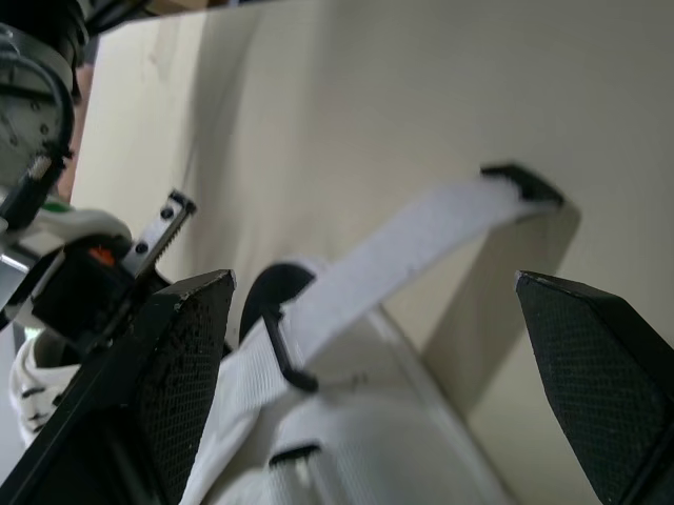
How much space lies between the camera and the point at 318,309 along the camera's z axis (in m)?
0.12

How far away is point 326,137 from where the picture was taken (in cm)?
19.9

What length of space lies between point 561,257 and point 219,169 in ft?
0.71

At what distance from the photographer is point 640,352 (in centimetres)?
6.3

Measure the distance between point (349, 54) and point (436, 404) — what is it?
0.16 meters

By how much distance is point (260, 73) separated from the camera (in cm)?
24.9

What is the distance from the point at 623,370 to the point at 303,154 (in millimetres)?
173

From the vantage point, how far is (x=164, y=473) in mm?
64

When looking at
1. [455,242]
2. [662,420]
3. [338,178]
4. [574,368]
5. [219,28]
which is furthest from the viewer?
[219,28]

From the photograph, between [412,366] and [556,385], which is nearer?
[556,385]

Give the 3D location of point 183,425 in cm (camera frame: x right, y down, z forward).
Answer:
(-2.6, 3.0, 7.1)

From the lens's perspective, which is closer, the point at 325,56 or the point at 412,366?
the point at 412,366

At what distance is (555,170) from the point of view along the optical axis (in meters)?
0.12

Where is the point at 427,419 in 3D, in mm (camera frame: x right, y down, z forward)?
(30, 56, 138)

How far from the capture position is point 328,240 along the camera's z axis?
0.19 metres

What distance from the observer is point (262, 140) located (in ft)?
0.78

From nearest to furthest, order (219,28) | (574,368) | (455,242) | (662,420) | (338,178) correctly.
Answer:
1. (662,420)
2. (574,368)
3. (455,242)
4. (338,178)
5. (219,28)

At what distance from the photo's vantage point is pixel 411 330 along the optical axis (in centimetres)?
15.3

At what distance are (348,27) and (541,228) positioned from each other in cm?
13.6

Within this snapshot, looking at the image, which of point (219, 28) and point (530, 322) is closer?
point (530, 322)

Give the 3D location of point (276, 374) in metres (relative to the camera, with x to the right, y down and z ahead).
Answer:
(-0.017, 0.034, 0.118)

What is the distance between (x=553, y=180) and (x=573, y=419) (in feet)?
0.24
